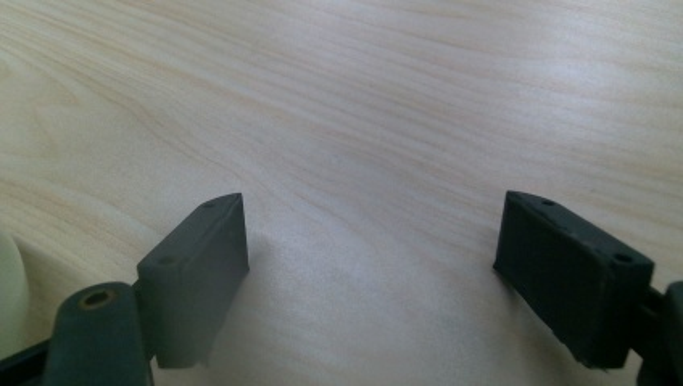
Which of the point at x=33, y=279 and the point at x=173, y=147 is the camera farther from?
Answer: point at x=173, y=147
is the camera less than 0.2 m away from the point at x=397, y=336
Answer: Yes
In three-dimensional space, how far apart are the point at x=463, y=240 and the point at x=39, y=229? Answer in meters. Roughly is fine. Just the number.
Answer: 0.13
